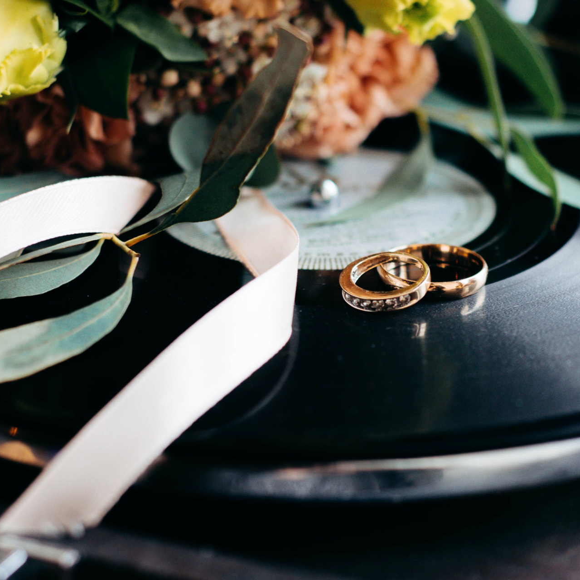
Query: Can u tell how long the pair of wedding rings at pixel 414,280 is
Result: 0.032 meters
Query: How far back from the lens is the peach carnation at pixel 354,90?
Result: 0.272 meters
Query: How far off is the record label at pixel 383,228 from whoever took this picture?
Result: 0.238 meters
